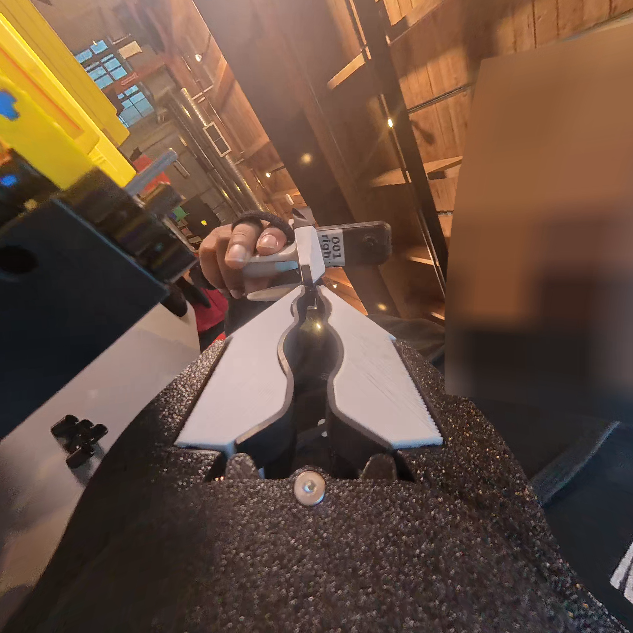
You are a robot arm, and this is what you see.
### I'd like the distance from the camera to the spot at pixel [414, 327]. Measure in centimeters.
Approx. 39.3 centimetres.

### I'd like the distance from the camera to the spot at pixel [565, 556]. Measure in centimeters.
Approx. 15.4 centimetres.

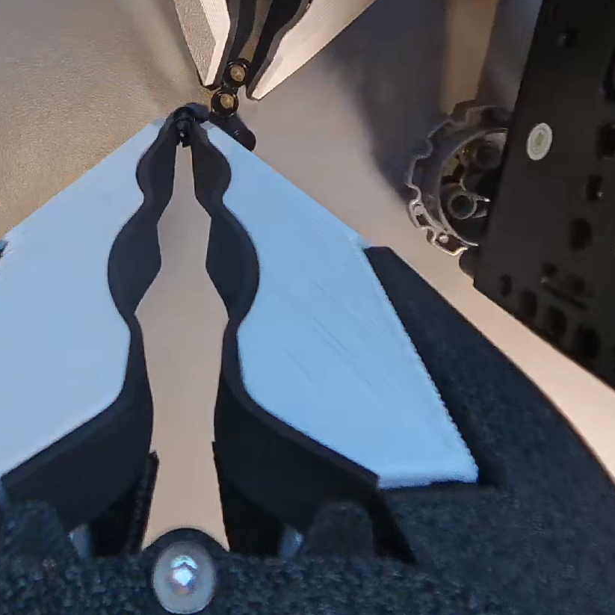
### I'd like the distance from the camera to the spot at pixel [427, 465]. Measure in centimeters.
Approx. 7.3 centimetres.

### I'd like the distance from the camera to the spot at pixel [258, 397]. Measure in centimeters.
Approx. 7.6 centimetres.

